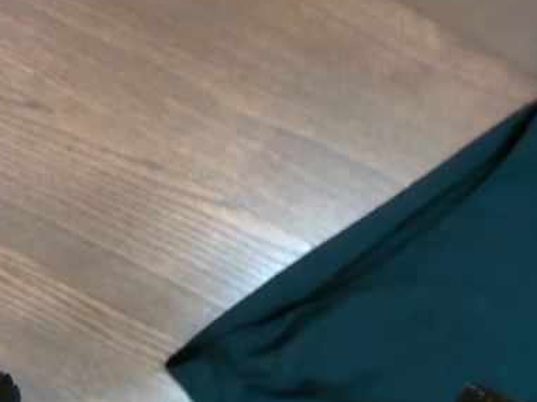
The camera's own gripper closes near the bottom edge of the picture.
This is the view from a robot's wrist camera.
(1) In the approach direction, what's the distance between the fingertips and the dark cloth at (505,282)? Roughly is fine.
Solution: 28 centimeters
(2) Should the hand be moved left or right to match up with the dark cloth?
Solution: Right
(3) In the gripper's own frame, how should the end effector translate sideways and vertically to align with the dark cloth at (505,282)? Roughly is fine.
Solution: Right by 24 centimeters, down by 15 centimeters
